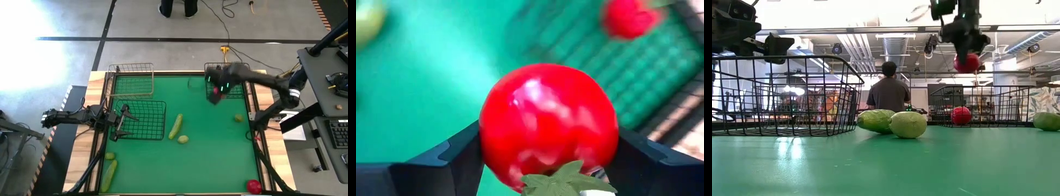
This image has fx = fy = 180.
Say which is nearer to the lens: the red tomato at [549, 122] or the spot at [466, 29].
It looks like the red tomato at [549, 122] is nearer.

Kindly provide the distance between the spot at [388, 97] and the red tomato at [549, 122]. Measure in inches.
The distance is about 11.8 inches.

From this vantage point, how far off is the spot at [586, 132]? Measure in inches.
2.8 inches or so.

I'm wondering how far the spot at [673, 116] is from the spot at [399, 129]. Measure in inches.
18.2 inches

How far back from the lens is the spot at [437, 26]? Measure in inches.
That's 9.9 inches.

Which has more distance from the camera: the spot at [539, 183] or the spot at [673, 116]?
The spot at [673, 116], it's more distant.

